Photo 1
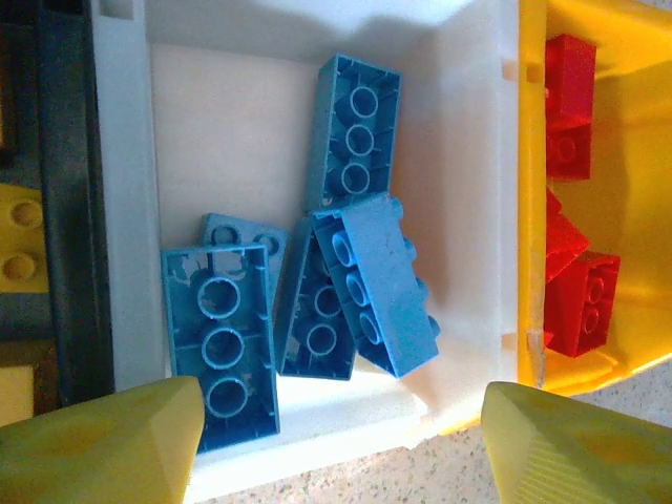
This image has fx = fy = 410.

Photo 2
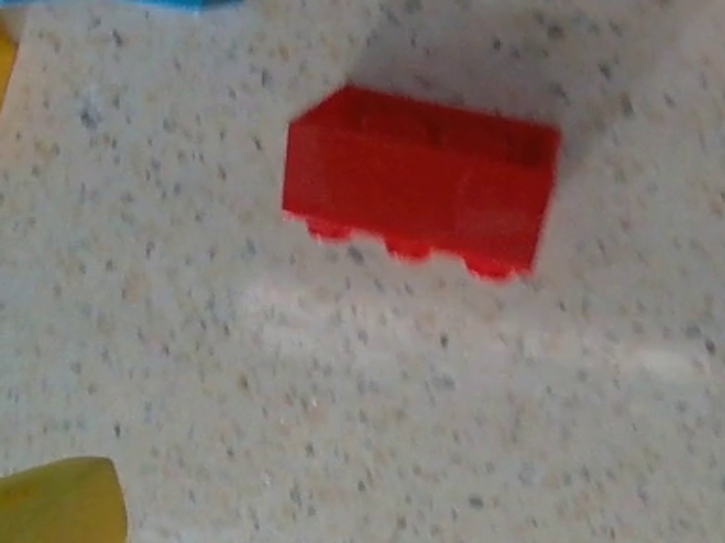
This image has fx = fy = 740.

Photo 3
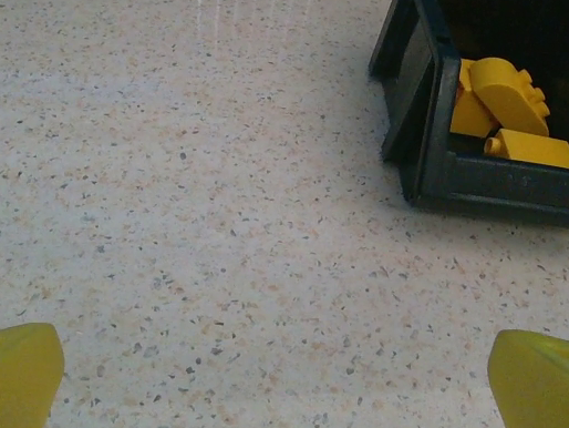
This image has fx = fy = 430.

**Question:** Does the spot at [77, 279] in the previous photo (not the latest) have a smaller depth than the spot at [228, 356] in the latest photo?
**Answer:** No

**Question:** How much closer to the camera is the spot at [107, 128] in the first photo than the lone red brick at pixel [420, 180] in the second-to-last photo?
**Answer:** 1.6 in

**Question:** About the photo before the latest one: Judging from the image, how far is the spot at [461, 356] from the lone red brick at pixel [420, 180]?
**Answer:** ~2.5 in

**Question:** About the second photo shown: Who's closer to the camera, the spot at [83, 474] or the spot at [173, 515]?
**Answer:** The spot at [83, 474]

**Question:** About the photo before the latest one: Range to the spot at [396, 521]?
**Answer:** ~8.1 in

